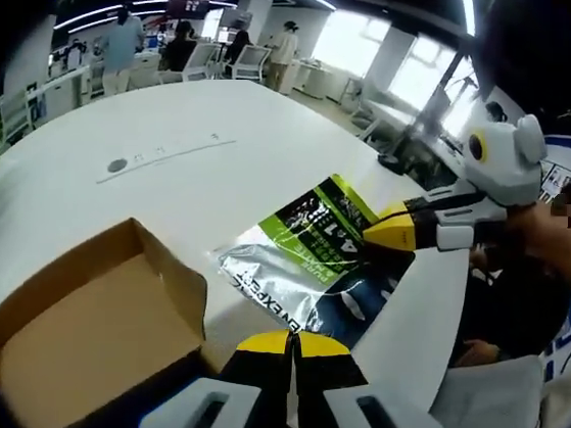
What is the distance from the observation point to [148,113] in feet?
1.472

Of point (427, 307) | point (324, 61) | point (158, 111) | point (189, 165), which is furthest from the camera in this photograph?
point (324, 61)

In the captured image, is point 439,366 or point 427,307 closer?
point 439,366

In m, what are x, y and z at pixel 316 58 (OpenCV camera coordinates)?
(0.638, -3.549, 3.922)

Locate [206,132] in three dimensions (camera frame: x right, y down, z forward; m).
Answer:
(-0.175, -0.183, 0.432)

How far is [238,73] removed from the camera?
2301mm

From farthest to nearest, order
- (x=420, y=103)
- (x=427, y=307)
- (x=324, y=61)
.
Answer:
1. (x=324, y=61)
2. (x=420, y=103)
3. (x=427, y=307)

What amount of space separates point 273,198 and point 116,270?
9.48 inches

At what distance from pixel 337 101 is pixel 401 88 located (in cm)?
143.9

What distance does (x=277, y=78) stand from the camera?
2864 millimetres

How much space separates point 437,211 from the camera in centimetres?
14.4

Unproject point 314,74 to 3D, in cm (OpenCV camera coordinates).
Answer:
(55.2, -292.9, 376.8)

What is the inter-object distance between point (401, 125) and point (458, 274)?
1.743 m

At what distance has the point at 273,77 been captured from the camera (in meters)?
2.848

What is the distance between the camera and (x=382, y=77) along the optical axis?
3353mm

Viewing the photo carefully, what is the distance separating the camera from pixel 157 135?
383mm

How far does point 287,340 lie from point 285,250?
0.081 metres

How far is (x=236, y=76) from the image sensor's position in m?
2.319

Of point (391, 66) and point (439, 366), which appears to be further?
point (391, 66)

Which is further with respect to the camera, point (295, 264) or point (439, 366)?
point (439, 366)

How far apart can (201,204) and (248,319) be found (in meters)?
0.167

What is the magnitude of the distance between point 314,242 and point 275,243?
1.26 inches

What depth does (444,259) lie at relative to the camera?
362mm
